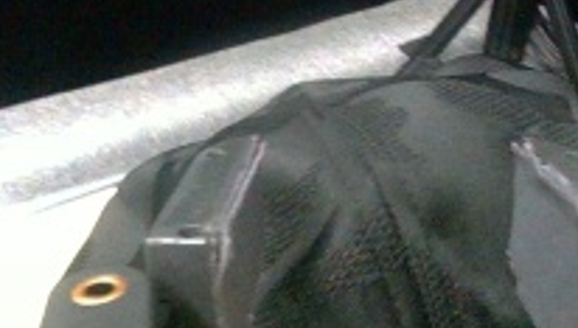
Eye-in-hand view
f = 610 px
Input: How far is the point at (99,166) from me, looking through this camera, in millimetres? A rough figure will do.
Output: 1149 millimetres
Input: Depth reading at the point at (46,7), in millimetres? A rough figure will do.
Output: 1134 millimetres
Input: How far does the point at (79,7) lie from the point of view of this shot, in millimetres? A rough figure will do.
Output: 1162 millimetres
